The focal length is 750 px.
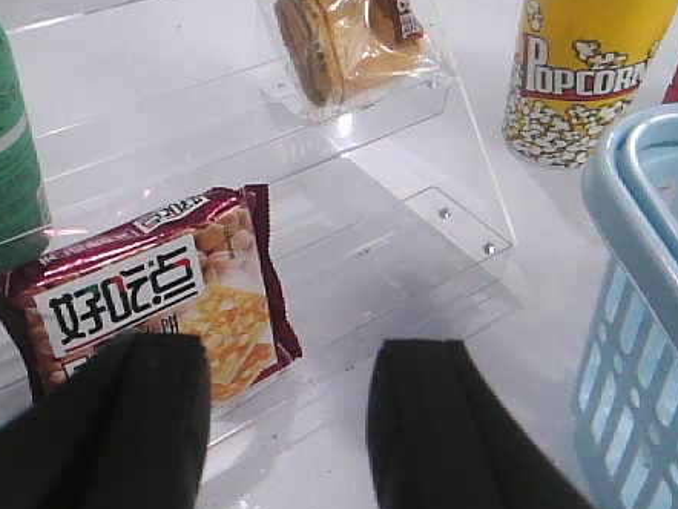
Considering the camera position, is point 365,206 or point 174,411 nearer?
point 174,411

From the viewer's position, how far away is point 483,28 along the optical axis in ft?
2.648

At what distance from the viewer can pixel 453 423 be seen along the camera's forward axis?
0.097 m

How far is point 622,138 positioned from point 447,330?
0.195 meters

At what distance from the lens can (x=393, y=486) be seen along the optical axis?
10.0 centimetres

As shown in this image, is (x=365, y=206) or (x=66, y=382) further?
(x=365, y=206)

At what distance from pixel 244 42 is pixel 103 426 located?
715 mm

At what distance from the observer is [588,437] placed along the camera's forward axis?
1.380 ft

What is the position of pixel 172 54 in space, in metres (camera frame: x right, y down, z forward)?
(-0.166, -0.200, 0.736)

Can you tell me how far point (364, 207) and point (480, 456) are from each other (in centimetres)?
49.7

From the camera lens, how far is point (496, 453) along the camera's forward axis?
0.091 meters

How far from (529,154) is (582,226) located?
0.278 feet

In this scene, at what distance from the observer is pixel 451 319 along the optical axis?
1.661ft

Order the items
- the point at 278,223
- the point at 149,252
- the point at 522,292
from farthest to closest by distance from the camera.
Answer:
the point at 278,223 > the point at 522,292 > the point at 149,252

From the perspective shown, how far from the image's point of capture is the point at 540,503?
8.3cm

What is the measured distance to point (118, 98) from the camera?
67.8cm

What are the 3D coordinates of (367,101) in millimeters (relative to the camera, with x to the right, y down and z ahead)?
(17, -92, 449)

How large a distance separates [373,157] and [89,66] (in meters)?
0.300

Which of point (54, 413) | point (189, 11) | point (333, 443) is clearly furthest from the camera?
point (189, 11)

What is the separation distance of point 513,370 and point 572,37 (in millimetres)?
245

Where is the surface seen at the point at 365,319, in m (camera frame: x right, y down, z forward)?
(0.018, 0.043, 0.502)

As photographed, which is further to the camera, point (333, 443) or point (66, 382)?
point (333, 443)

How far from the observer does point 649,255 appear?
290 millimetres
